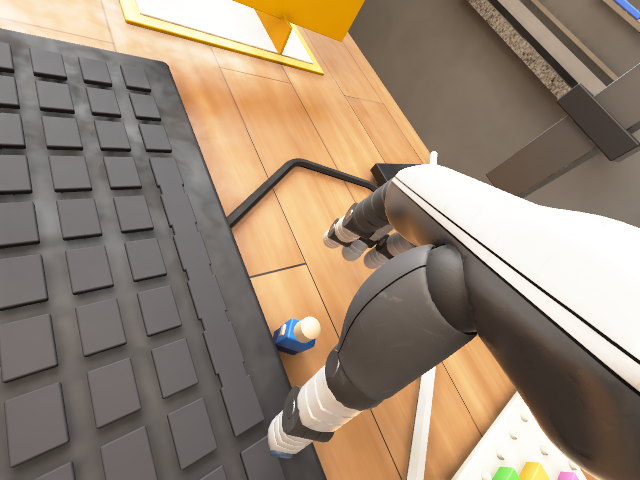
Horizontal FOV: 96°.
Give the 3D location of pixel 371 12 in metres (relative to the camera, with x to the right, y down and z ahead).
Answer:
(0.357, -1.575, 1.992)

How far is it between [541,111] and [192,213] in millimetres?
1703

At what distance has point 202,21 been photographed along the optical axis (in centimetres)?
45.3

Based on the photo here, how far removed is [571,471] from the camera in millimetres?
354

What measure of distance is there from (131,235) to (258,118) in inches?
10.35

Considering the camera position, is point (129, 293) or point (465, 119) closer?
point (129, 293)

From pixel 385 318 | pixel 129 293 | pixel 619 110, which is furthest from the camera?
pixel 619 110

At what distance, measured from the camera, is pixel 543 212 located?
8.1cm

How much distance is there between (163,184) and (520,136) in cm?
170.6

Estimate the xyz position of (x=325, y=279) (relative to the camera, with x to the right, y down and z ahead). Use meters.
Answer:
(0.006, 0.046, 0.333)

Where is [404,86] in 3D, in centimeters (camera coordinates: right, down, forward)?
(55.3, -100.5, 188.3)

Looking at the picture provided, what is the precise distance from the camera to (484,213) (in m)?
0.094

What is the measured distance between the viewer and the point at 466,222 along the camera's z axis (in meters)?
0.098

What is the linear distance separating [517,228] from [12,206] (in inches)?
11.41

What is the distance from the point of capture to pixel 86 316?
18.6cm

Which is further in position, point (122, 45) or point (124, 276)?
point (122, 45)

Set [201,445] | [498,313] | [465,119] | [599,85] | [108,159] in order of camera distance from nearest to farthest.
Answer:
[498,313] → [201,445] → [108,159] → [599,85] → [465,119]

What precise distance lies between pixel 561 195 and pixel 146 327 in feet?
5.645

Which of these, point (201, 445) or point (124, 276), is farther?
point (124, 276)

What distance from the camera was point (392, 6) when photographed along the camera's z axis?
6.118 feet

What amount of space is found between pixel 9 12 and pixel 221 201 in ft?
0.960

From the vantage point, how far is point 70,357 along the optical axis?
17.7 centimetres

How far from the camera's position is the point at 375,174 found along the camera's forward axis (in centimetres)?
47.2
